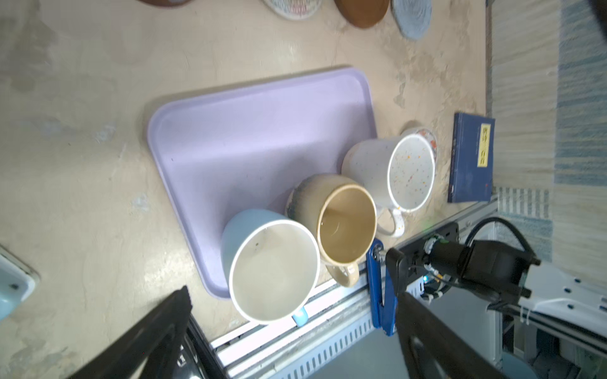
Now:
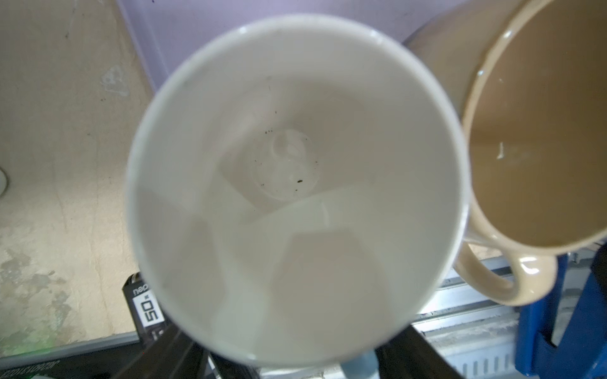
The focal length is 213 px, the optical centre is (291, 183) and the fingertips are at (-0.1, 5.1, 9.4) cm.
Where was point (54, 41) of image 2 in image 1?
[100, 182]
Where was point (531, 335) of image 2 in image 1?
[376, 304]
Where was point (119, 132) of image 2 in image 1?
[139, 232]
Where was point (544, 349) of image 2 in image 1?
[381, 310]
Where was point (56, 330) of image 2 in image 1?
out of view
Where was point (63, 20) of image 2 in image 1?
[109, 170]
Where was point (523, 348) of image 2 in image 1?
[374, 313]
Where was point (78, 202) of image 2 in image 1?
[100, 286]
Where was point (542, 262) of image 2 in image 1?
[354, 267]
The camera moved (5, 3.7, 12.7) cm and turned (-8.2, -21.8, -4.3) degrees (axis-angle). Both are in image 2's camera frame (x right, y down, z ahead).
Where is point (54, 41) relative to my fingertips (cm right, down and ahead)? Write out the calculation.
In image 1: (100, 182)
Lens distortion: small
Corrected for the turn = (100, 182) rotated by (8.2, 21.8, 4.3) degrees = (213, 146)
Parallax in x = 213 − 54 = 159 px
Pixels from centre = 213 − 291 = -78 px
Depth = (focal length × move right − pixels from centre × move ahead) / parallax = (213 × 5 − (-78) × 12.7) / 159 = (1065 − (-990.6)) / 159 = 2055.6 / 159 = 12.9 cm
Right of the camera ≈ -14.5 cm
Down from the camera ≈ -8.1 cm
From the fingertips = (right, down, depth) − fingertips = (-14.5, -8.1, 12.9) − (-0.1, 5.1, 9.4) = (-14.4, -13.2, 3.5) cm
Between the fingers? no
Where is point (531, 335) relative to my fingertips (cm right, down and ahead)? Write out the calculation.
In image 1: (376, 304)
Lens distortion: small
Corrected for the turn = (376, 304) rotated by (8.2, 21.8, 4.3) degrees = (469, 301)
Parallax in x = 469 − 531 = -62 px
Pixels from centre = 469 − 291 = 178 px
Depth = (focal length × move right − pixels from centre × move ahead) / parallax = (213 × 5 − 178 × 12.7) / (-62) = (1065 − 2260.6) / (-62) = -1195.6 / (-62) = 19.3 cm
Right of the camera ≈ 21.8 cm
Down from the camera ≈ 12.9 cm
From the fingertips = (right, down, depth) − fingertips = (21.8, 12.9, 19.3) − (-0.1, 5.1, 9.4) = (21.9, 7.8, 9.9) cm
Between the fingers? no
